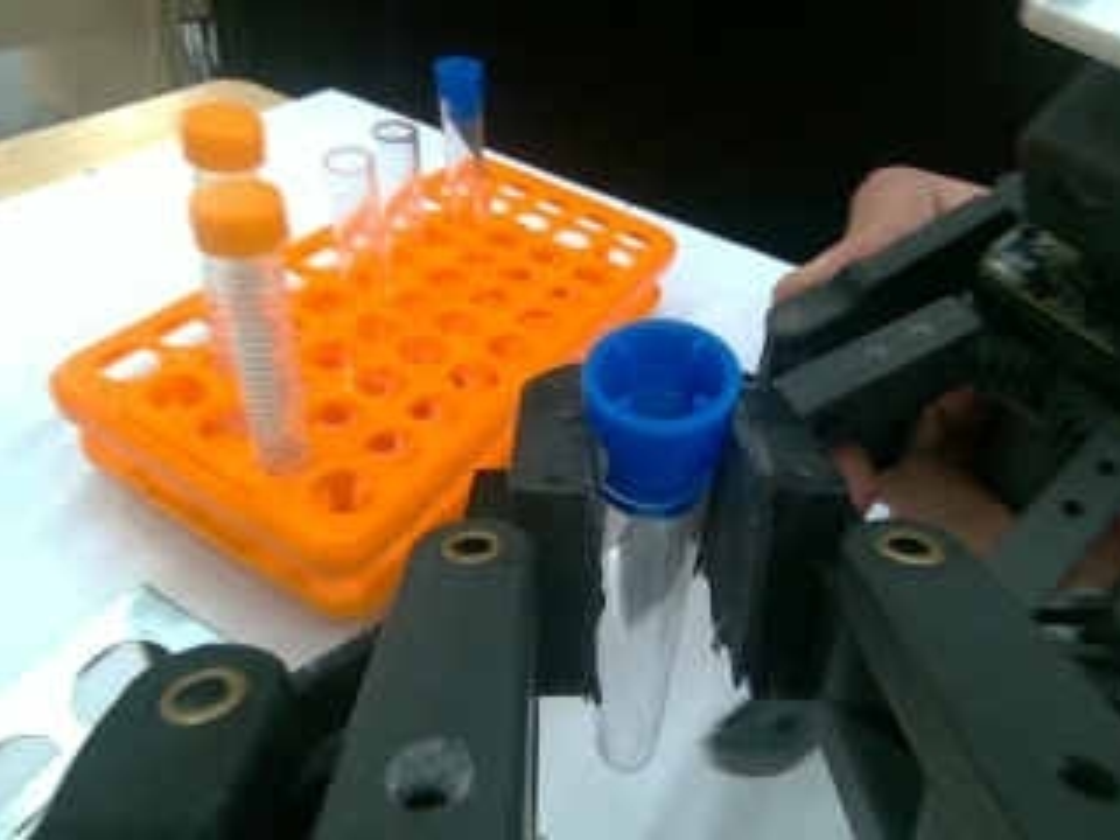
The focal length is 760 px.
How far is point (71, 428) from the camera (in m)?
0.280
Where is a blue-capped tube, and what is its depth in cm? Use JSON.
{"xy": [663, 376], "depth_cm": 10.0}
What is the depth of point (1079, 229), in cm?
12.1
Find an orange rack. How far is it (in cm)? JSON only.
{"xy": [502, 292], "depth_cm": 30.6}
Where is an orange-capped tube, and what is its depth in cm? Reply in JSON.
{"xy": [225, 148], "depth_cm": 19.7}
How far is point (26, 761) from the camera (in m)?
0.130
